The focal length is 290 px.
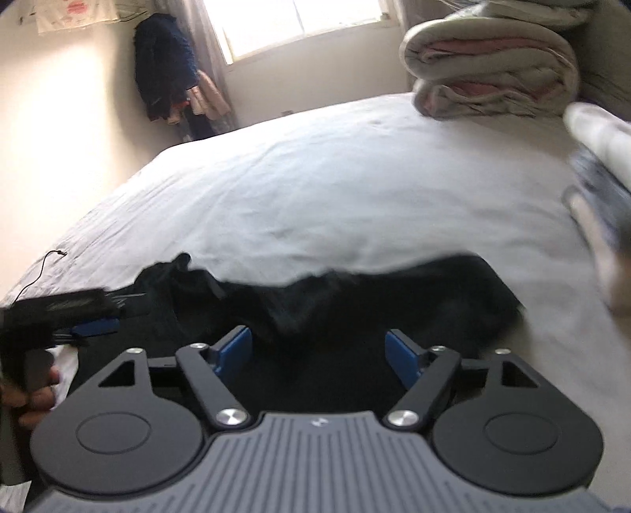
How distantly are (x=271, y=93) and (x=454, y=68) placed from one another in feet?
6.141

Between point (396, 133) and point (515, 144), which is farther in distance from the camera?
point (396, 133)

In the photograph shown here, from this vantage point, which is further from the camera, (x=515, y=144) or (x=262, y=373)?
(x=515, y=144)

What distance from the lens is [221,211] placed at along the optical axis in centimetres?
49.1

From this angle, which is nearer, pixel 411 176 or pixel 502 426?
pixel 502 426

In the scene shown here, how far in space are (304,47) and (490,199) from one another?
2170mm

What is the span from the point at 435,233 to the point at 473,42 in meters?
0.611

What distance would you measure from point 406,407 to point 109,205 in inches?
49.76

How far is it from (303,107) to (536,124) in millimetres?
1940

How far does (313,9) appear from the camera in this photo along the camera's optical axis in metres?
1.661

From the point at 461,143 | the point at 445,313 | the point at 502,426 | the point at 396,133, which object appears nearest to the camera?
the point at 502,426

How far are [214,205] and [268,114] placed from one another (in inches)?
77.85

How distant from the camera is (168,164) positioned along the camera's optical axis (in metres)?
1.134

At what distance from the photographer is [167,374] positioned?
77mm

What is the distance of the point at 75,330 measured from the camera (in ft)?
0.560

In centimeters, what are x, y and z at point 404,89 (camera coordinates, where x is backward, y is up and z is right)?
(-182.0, 126.5, 62.8)

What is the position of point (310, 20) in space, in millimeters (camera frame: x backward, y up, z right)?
(-1724, 1896, -61)

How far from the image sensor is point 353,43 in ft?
5.572

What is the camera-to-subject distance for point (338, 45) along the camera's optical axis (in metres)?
1.733

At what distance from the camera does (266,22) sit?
1.763 m

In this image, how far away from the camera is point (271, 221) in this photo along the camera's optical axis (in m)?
0.402

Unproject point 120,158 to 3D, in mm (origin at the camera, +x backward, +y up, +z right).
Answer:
(-1731, 771, -1481)

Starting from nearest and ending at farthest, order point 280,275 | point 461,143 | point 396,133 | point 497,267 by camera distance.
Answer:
point 497,267 < point 280,275 < point 461,143 < point 396,133
